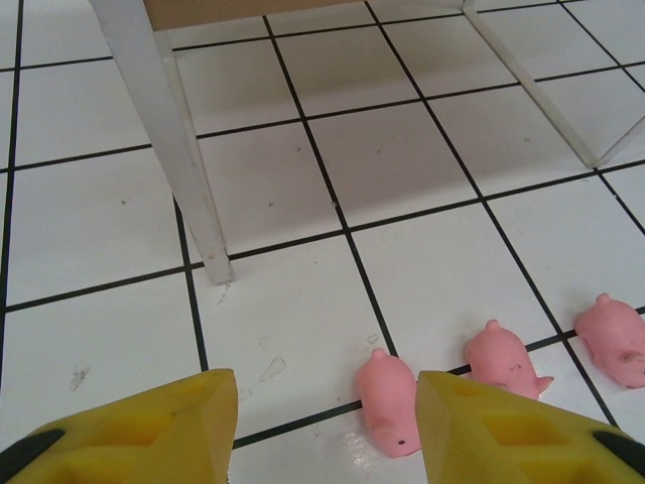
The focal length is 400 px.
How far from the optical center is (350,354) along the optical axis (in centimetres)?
21.8

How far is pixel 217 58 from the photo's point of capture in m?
0.324

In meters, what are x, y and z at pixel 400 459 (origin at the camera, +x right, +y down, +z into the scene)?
(0.039, 0.106, 0.195)

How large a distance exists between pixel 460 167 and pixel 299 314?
159 mm

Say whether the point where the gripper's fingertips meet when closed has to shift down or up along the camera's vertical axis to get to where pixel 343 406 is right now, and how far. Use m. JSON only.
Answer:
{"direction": "down", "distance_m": 0.049}

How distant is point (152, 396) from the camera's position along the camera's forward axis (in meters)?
0.075

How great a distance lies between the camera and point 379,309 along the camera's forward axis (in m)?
0.232

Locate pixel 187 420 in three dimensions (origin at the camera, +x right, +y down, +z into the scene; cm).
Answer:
(-2.2, 3.0, 6.7)

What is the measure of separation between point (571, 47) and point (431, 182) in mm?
226

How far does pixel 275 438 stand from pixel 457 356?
0.351 ft

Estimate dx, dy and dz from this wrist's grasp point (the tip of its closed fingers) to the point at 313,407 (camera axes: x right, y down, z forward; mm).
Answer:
(-5, 49, 110)

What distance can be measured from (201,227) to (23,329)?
0.404ft

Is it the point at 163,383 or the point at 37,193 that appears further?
the point at 37,193

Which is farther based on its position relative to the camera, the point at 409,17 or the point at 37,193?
the point at 409,17

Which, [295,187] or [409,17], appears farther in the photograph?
[409,17]

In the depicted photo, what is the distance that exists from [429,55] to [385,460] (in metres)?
0.317

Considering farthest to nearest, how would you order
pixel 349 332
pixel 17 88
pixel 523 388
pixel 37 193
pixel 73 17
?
pixel 73 17
pixel 17 88
pixel 37 193
pixel 349 332
pixel 523 388

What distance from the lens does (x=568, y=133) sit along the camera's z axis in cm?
31.1

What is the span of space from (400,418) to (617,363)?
123 millimetres

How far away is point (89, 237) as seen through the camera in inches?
9.43

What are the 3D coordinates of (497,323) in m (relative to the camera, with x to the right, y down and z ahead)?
(0.093, 0.041, 0.209)

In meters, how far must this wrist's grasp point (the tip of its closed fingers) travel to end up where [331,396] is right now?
0.122

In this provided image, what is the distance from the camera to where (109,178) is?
26.1 cm

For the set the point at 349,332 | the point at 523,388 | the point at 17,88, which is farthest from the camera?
the point at 17,88

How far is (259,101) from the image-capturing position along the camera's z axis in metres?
0.305

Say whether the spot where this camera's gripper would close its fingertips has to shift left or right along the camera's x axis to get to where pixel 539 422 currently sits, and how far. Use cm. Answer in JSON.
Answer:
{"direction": "right", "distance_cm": 3.7}

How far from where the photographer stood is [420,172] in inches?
11.13
